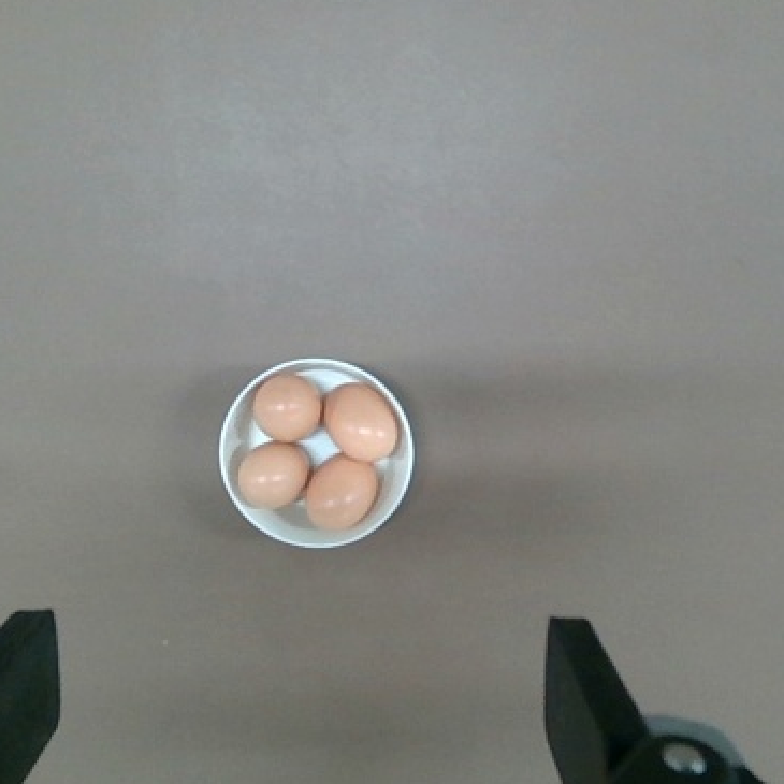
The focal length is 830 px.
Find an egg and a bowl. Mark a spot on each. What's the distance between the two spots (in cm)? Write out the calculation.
Egg: at (342, 490), depth ≈ 51.1 cm
Bowl: at (241, 434), depth ≈ 53.0 cm
Difference across the image ≈ 7.2 cm
Depth difference = 53.0 − 51.1 = 1.9 cm
Total distance = √(difference across the image² + depth difference²) = √(7.2² + 1.9²) = 7.4 cm
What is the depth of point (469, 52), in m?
0.530
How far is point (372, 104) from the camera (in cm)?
53.4
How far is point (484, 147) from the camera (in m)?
0.536
